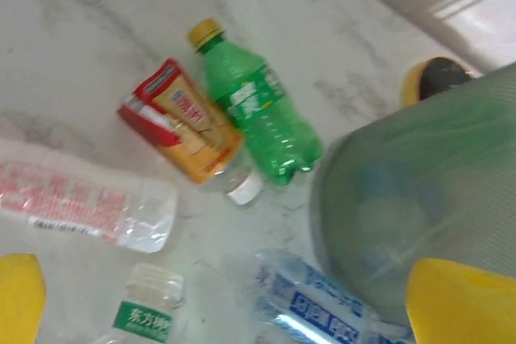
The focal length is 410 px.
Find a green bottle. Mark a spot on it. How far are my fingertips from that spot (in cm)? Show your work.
Where the fingertips would meet: at (225, 277), depth ≈ 9.5 cm
Green bottle: at (254, 106), depth ≈ 34.5 cm
Ahead = object depth − fingertip depth = 34.5 − 9.5 = 25.0 cm
Right of the fingertips ≈ 2.7 cm
Down from the fingertips ≈ -6.6 cm
Distance = √(ahead² + right² + down²) = √(25.0² + 2.7² + (-6.6)²) = 26.0 cm
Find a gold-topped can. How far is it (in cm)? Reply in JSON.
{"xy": [431, 79], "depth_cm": 52.2}
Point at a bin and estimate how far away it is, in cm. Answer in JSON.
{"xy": [453, 184], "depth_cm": 28.9}
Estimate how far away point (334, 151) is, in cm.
44.5
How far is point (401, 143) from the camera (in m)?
0.354
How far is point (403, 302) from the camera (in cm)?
32.8
